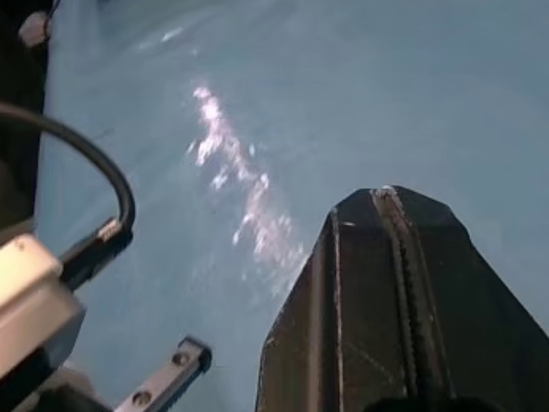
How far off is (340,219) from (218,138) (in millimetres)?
349

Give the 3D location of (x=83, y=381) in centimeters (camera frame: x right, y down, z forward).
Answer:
(-5.9, 5.4, 20.6)

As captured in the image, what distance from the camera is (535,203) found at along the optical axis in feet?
0.929

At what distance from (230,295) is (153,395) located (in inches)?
4.16

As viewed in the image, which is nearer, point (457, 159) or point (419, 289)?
point (419, 289)

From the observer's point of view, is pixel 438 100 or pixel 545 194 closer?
pixel 545 194

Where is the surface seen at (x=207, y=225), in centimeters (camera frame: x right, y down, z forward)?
(-3.7, 1.1, 36.1)

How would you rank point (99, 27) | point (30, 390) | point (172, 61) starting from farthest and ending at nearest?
point (99, 27)
point (172, 61)
point (30, 390)

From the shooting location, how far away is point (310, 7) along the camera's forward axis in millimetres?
530

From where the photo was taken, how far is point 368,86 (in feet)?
1.332

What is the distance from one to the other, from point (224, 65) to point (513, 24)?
22.6 centimetres

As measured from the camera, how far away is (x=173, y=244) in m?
0.359

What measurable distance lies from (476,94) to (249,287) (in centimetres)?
17.3

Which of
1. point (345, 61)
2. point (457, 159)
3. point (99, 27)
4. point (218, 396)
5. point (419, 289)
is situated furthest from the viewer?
point (99, 27)

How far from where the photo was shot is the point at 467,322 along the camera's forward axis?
0.067 metres

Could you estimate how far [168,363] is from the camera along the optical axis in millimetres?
225

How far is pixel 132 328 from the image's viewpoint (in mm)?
322

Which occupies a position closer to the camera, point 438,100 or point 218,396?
point 218,396

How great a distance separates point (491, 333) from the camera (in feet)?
0.217

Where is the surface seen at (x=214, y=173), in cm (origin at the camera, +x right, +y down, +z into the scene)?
(-3.7, -2.1, 39.6)

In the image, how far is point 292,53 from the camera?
478 mm

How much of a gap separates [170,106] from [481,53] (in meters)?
0.234

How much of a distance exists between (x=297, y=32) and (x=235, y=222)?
0.214 m
